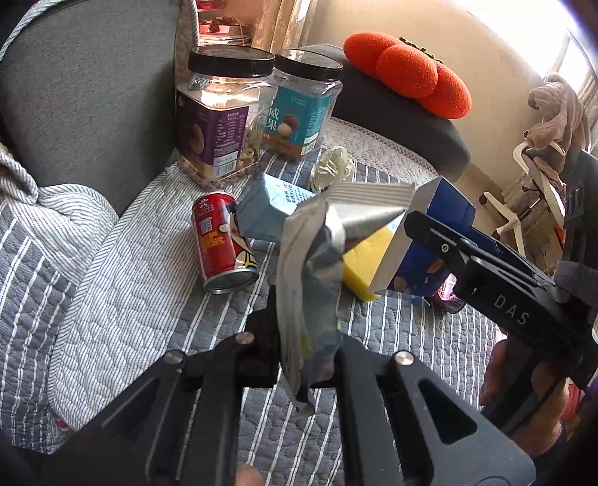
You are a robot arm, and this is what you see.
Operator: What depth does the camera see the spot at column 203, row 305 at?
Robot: 0.198 meters
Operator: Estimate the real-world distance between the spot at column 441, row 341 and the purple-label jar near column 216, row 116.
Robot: 0.369 meters
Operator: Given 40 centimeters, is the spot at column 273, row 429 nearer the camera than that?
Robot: yep
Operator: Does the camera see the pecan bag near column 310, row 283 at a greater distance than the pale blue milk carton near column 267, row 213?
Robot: nope
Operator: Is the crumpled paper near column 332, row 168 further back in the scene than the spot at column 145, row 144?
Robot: yep
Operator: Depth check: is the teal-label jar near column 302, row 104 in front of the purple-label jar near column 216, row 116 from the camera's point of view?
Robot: nope
